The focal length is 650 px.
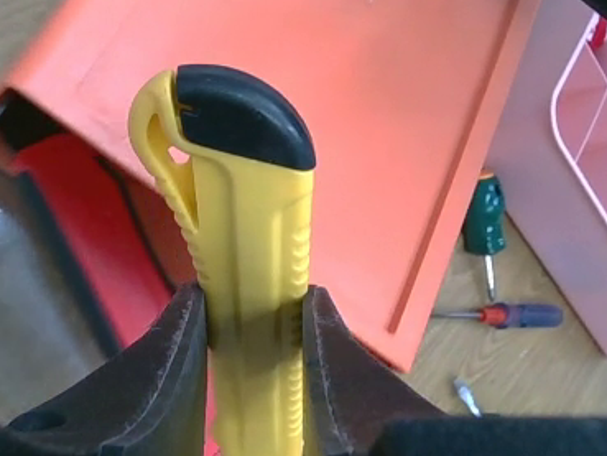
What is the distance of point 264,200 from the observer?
4.68 inches

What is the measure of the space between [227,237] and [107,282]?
0.374 ft

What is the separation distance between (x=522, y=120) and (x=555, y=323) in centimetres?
18.0

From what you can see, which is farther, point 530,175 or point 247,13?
point 530,175

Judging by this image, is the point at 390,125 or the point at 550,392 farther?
the point at 550,392

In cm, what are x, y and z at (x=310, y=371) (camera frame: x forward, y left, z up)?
(9.5, -0.1, -2.1)

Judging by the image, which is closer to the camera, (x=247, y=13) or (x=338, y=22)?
(x=247, y=13)

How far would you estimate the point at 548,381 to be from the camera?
21.42 inches

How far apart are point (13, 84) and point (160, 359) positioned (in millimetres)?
95

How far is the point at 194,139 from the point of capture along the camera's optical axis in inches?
4.46

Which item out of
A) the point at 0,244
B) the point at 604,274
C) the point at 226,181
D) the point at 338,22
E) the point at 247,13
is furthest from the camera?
the point at 604,274

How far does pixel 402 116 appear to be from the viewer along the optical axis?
0.245 m

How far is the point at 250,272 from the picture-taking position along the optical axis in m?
0.127

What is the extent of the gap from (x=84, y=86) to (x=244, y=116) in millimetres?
75

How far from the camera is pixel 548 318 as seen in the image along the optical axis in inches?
20.49

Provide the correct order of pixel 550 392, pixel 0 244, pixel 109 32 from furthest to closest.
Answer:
1. pixel 550 392
2. pixel 0 244
3. pixel 109 32

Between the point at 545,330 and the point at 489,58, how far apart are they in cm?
33.3

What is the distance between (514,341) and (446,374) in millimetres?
84

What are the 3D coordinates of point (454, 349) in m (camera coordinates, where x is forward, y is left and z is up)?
(0.473, -0.110, -0.089)

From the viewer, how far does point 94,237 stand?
0.223 m

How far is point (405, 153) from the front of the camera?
0.801 feet

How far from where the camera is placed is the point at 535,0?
0.995ft

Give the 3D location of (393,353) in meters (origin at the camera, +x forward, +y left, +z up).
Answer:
(0.228, -0.032, -0.044)
